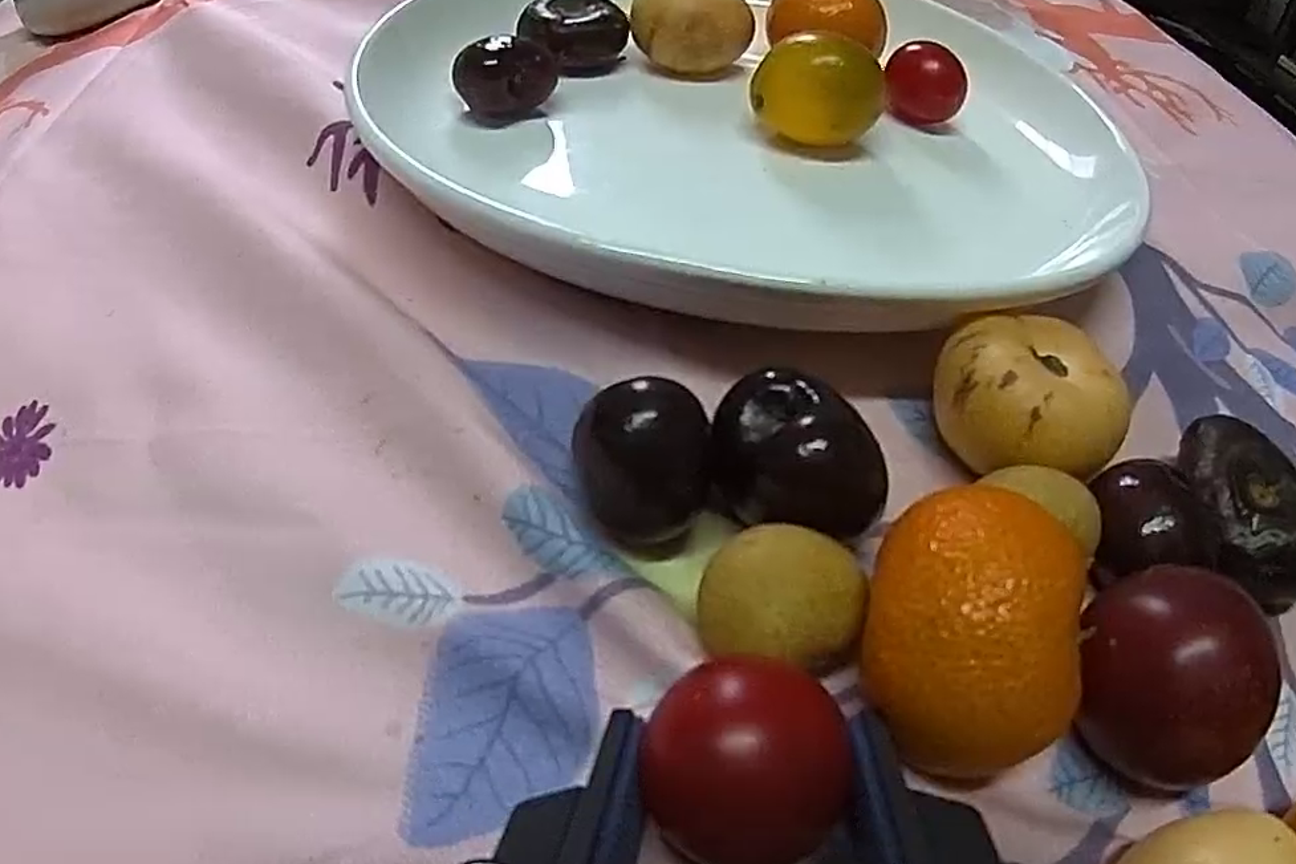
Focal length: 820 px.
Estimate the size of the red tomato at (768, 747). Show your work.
Actual span ≈ 3.1 cm
Edge pixels: (660, 836), (832, 696)
Span in pixels = √((832 − 660)² + (836 − 696)²) = 222 px
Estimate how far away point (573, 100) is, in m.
0.242
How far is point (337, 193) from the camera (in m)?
0.201
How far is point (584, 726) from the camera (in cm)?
12.7
